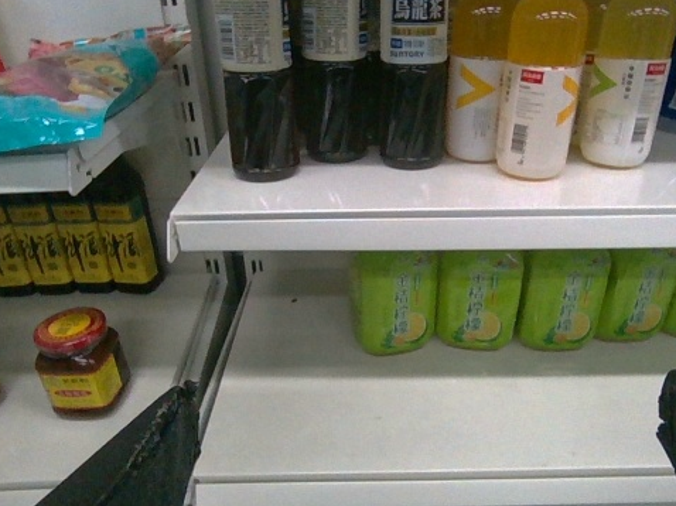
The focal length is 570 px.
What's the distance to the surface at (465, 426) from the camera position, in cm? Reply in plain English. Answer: The surface at (465, 426) appears at a camera distance of 61.5 centimetres.
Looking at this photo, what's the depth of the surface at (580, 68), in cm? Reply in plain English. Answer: In this image, the depth of the surface at (580, 68) is roughly 48.8 centimetres.
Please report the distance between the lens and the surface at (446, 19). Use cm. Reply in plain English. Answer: The surface at (446, 19) appears at a camera distance of 51.0 centimetres.
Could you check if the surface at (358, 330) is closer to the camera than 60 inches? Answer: Yes
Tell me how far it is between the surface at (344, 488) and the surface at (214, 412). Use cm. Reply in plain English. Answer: The segment joining the surface at (344, 488) and the surface at (214, 412) has a length of 18.1 centimetres.
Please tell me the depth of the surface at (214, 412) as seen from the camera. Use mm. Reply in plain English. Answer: The distance between the lens and the surface at (214, 412) is 658 millimetres.
